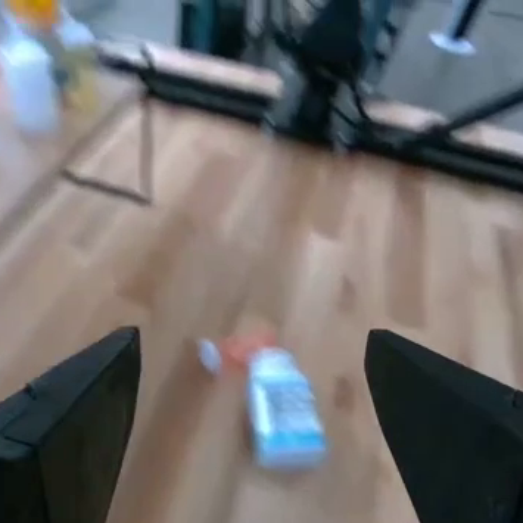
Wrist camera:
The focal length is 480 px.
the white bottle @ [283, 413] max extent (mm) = 93
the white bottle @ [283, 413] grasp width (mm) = 48
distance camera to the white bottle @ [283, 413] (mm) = 356
